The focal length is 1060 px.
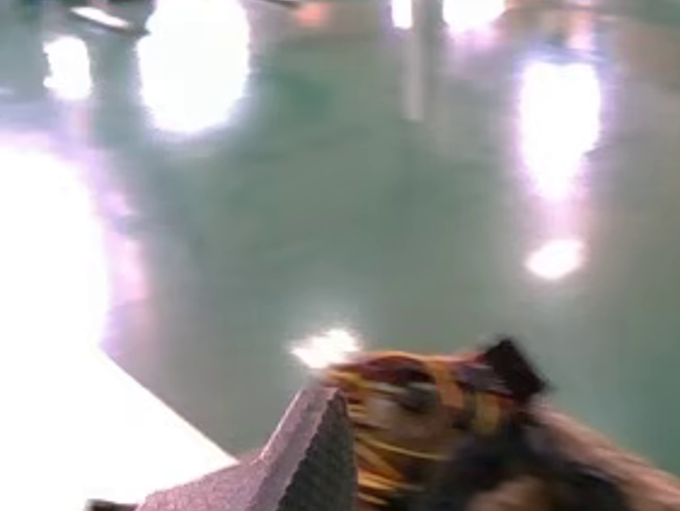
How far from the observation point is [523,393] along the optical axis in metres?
0.547

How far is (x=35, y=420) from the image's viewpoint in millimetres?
1060

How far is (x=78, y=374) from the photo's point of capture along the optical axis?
1131 millimetres

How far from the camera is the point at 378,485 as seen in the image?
51.5cm
